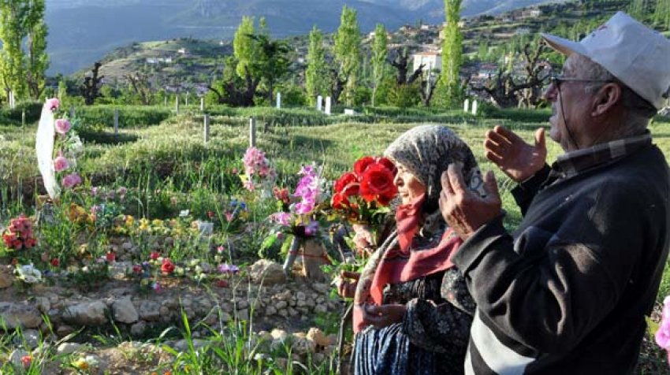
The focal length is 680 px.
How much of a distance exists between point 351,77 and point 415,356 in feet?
119

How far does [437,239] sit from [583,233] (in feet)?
2.51

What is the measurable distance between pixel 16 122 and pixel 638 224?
19.5m

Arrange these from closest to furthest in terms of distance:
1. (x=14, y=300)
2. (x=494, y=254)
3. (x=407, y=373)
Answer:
(x=494, y=254)
(x=407, y=373)
(x=14, y=300)

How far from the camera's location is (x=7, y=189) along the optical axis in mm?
7434

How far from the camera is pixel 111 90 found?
51.0m

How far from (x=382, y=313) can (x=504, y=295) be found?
756 millimetres

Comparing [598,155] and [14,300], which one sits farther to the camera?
[14,300]

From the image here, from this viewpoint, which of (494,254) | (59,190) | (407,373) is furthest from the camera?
(59,190)

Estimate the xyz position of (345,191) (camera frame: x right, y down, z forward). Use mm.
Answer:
(46, 15, 2949)

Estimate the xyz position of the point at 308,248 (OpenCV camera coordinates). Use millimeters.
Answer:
(-188, 436, 4828)

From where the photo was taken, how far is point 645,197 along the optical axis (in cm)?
156

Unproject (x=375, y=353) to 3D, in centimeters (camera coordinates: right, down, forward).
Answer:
(14, 56, 230)

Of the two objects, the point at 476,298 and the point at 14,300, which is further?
the point at 14,300

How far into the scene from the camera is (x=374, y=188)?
273 cm

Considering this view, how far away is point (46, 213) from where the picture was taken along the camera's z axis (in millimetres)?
5715

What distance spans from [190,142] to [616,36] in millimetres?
9793

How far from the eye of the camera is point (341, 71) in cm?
4066

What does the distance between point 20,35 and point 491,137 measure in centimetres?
3011

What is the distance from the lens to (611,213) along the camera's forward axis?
1.53 metres

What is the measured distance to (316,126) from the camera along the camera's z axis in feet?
62.0

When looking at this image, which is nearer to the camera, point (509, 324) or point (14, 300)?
point (509, 324)

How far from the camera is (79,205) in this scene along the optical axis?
6387 millimetres
